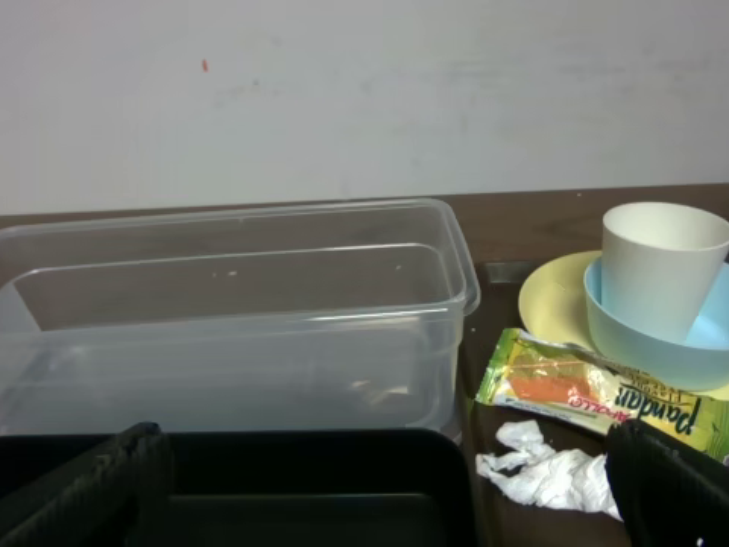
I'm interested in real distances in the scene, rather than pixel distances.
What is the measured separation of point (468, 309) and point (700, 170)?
0.51 m

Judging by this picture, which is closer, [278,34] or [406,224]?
[406,224]

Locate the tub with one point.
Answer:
(186, 319)

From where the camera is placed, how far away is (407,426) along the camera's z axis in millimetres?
288

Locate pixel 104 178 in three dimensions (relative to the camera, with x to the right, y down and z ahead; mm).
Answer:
(-317, -116, 614)

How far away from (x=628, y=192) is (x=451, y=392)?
0.43 meters

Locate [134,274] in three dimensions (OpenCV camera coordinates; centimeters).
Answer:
(-17.2, 0.1, 37.7)

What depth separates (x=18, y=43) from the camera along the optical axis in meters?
0.54

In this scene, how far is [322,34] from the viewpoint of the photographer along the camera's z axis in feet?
1.71

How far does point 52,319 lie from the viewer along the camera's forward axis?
38.7 centimetres

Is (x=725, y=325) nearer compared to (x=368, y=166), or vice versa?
(x=725, y=325)

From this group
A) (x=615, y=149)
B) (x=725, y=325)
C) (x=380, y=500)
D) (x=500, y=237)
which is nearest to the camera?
(x=380, y=500)

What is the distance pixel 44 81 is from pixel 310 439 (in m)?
0.54

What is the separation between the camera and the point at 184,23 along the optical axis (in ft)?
1.72

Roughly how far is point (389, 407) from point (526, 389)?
0.09m

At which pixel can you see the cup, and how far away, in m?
(664, 268), 0.285 m

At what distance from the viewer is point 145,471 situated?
89mm

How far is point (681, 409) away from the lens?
0.839ft

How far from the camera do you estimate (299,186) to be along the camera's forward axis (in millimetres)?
609
